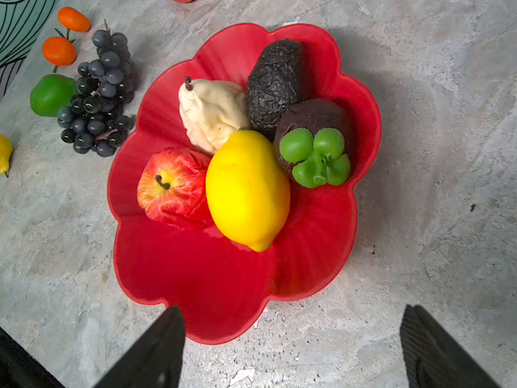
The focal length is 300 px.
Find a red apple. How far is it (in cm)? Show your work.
Pixel: (170, 190)
Edge pixels: (137, 190), (204, 188)
Size in pixels = √((204 − 137)² + (190 − 188)²) = 67 px
Physical size ≈ 5.7 cm
Distance from the camera = focal length × physical size ÷ size in pixels = 300 × 5.7 ÷ 67 = 25.5 cm
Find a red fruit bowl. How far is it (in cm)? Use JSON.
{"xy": [197, 272], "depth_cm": 25.5}
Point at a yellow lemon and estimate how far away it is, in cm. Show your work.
Pixel: (248, 190)
Edge pixels: (225, 143), (270, 244)
Size in pixels = √((270 − 225)² + (244 − 143)²) = 111 px
Physical size ≈ 8.1 cm
Distance from the camera = focal length × physical size ÷ size in pixels = 300 × 8.1 ÷ 111 = 21.9 cm
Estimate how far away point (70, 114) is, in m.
0.370
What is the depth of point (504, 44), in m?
0.250
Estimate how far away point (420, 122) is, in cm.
25.1
